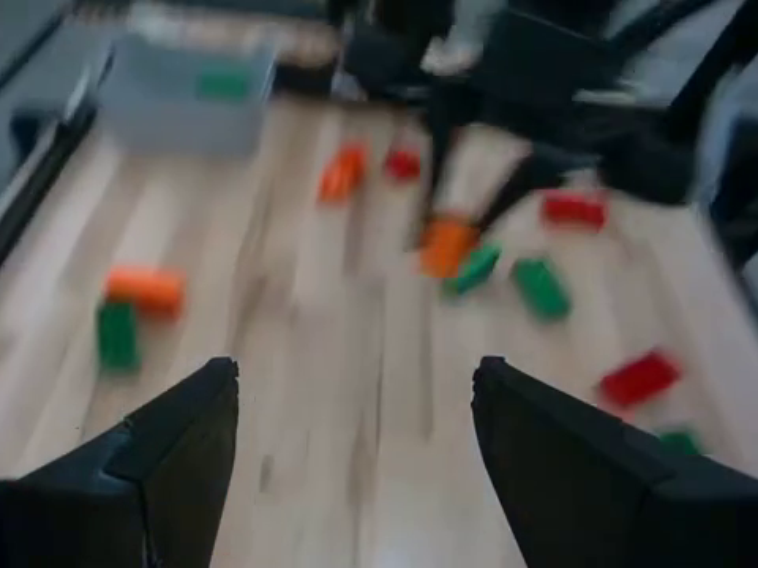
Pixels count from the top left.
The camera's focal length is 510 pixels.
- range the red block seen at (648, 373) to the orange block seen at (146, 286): 17 inches
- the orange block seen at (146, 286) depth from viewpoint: 17 inches
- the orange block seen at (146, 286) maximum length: 3 inches
